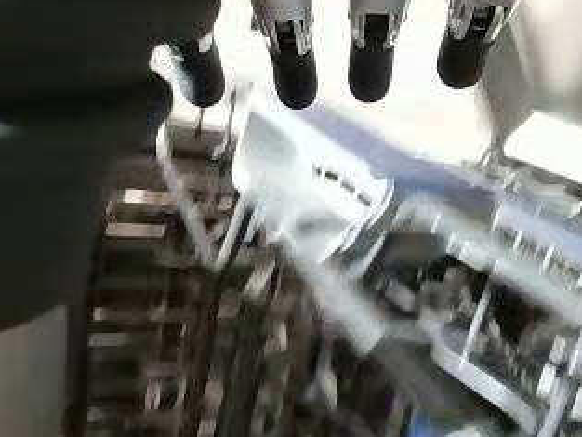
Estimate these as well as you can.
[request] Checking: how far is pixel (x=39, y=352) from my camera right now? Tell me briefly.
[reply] Maybe 7.2 cm.
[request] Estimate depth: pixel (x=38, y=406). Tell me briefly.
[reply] 7.6 cm or so.
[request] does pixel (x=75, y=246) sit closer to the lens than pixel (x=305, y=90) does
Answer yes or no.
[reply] yes
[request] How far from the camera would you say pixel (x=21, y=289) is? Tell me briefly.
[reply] Around 6.6 cm.
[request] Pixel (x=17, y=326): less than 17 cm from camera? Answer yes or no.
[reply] yes
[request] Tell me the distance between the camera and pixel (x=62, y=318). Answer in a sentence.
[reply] It's about 7.2 cm away.
